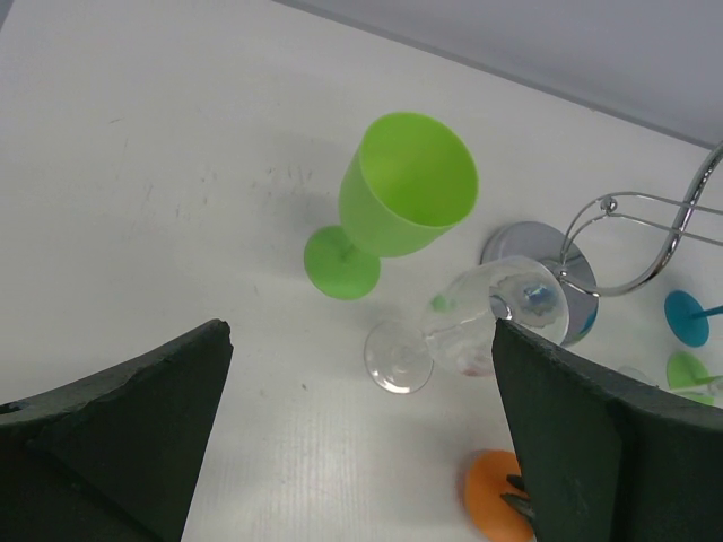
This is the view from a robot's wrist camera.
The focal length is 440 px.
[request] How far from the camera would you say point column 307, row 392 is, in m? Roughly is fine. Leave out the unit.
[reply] 0.37
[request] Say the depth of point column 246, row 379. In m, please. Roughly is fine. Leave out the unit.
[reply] 0.35
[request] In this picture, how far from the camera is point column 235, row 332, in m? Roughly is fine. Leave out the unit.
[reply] 0.36
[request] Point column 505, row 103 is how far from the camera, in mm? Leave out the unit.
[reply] 584
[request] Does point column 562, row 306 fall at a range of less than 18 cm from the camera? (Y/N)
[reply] N
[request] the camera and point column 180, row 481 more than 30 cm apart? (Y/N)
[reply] N
